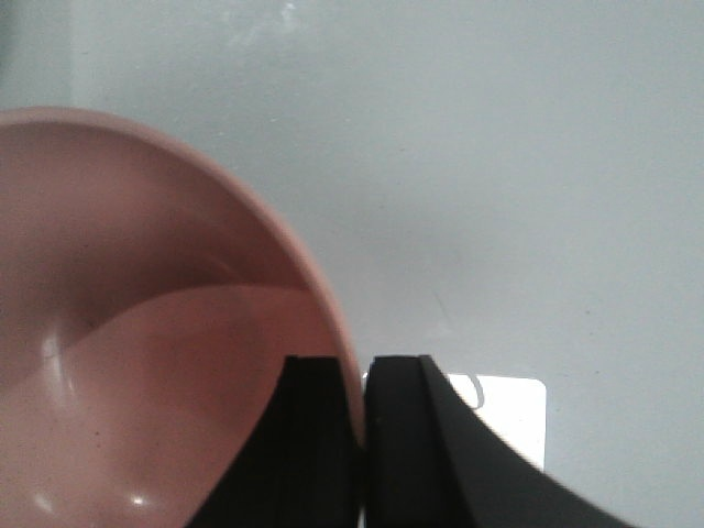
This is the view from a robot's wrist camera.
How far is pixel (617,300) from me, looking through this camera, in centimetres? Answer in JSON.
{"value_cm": 23.9}
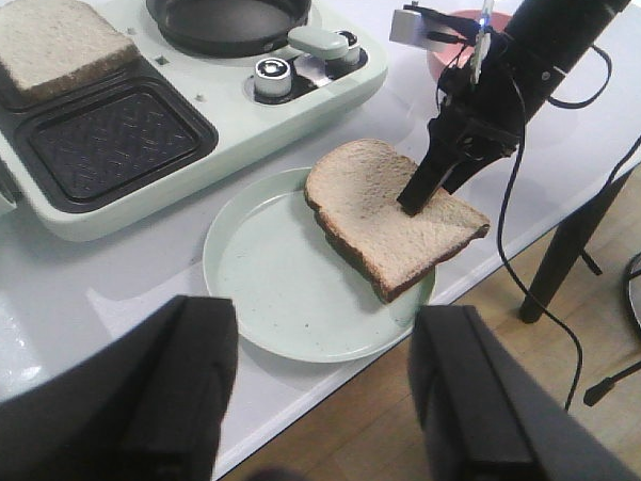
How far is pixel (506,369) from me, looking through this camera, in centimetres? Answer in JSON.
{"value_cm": 9.1}
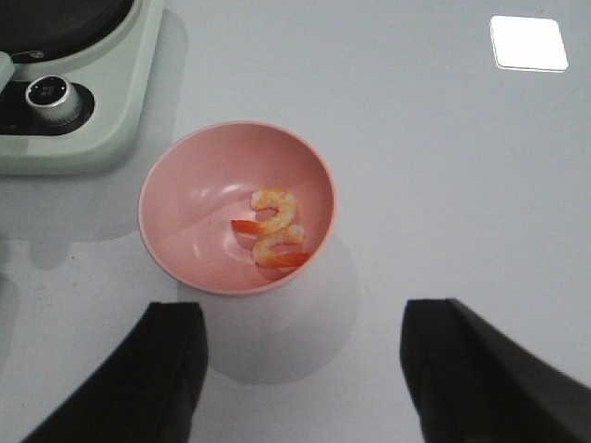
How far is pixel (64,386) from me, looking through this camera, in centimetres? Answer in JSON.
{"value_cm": 31.7}
